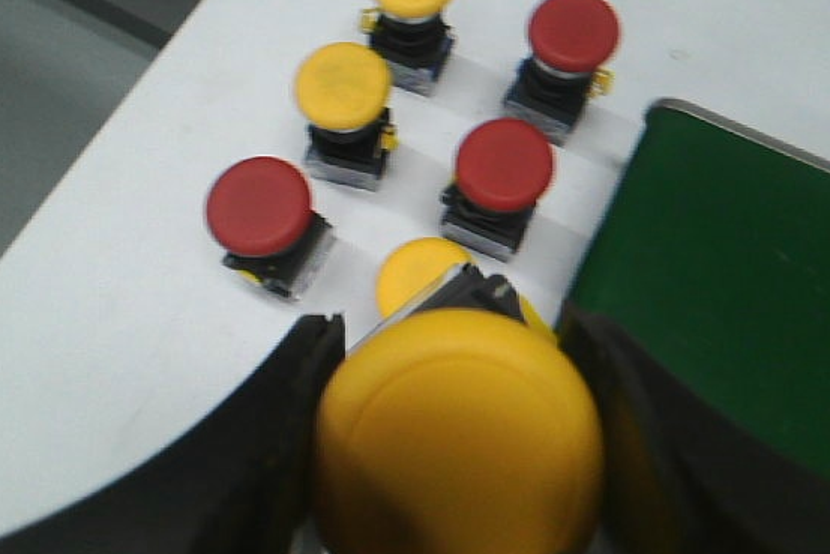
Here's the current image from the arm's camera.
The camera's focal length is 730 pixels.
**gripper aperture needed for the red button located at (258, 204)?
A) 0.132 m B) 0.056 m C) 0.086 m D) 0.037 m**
D

